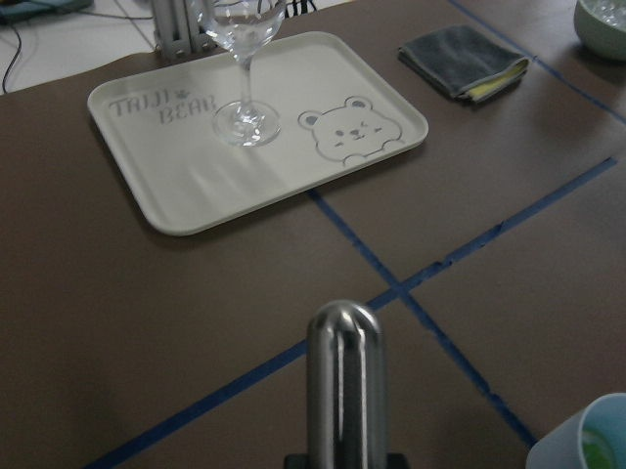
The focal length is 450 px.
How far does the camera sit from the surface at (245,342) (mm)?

Estimated at 343 millimeters.

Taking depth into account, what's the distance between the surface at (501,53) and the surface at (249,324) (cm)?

Estimated: 46.8 centimeters.

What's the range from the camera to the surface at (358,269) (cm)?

38.9 centimeters.

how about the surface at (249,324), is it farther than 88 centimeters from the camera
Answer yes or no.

no

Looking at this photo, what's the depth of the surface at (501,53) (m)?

Around 0.571 meters.

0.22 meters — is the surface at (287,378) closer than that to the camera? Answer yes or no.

no

